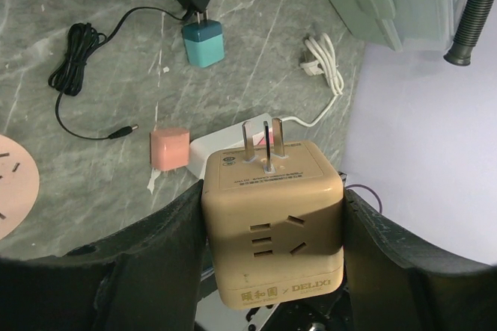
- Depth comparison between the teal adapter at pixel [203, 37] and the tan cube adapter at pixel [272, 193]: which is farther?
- The teal adapter.
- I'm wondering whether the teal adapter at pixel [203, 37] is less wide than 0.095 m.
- Yes.
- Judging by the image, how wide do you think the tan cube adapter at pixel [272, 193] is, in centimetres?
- 5 cm.
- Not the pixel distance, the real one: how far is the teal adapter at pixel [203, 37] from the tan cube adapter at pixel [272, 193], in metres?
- 0.30 m.
